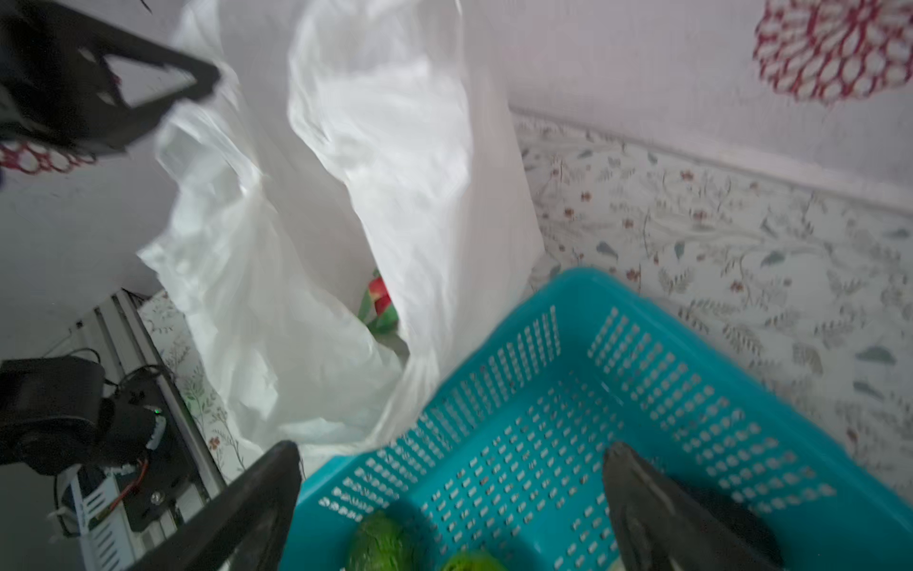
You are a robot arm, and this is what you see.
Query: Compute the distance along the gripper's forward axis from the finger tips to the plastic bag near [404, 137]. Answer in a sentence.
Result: The remaining forward travel before the fingers are even with the plastic bag near [404, 137] is 9.7 centimeters.
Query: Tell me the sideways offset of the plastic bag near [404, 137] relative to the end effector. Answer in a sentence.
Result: Taken left-right from the claw, the plastic bag near [404, 137] is located 2.0 centimeters left.
